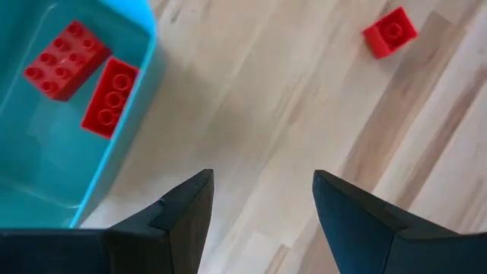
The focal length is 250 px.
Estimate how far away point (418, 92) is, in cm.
24.6
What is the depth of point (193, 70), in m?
0.23
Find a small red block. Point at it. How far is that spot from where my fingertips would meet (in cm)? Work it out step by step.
Where the fingertips would meet: at (268, 182), depth ≈ 11.0 cm
Small red block: at (389, 32), depth ≈ 22.5 cm
Forward = object depth - fingertip depth = 22.5 - 11.0 = 11.5 cm
Right of the fingertips ≈ 12.3 cm
Down from the fingertips ≈ -11.8 cm
Distance = √(forward² + right² + down²) = √(11.5² + 12.3² + (-11.8)²) = 20.6 cm
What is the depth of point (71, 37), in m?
0.20
